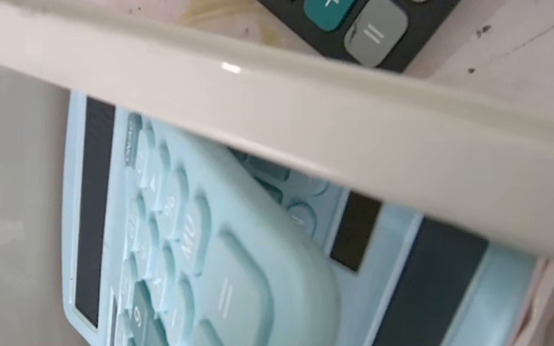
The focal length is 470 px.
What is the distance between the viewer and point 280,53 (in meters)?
0.07

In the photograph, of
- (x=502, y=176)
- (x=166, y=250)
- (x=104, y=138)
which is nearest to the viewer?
(x=502, y=176)

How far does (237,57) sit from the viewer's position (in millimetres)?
68

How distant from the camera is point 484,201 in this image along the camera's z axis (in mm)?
57

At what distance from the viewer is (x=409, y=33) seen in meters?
0.18

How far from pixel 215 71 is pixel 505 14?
15.0cm

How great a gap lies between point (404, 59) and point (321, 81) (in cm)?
12.9

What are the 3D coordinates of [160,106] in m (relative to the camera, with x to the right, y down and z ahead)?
(-0.019, -0.010, 0.072)

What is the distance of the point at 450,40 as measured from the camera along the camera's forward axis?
189 mm

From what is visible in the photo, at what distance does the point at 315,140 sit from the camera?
64mm

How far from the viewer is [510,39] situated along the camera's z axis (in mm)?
182

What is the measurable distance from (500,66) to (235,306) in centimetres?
14.3

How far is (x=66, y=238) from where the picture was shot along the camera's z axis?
0.675 ft

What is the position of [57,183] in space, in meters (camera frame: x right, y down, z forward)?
(-0.100, 0.005, 0.199)

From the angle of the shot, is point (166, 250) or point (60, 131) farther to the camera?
point (60, 131)

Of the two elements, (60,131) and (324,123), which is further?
(60,131)

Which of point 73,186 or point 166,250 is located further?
point 73,186

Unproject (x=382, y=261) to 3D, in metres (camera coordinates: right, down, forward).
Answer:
(0.030, 0.024, 0.139)

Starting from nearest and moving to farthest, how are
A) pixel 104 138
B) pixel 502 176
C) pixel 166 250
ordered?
pixel 502 176 → pixel 166 250 → pixel 104 138

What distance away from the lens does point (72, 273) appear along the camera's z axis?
0.678 ft

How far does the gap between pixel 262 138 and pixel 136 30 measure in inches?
1.08
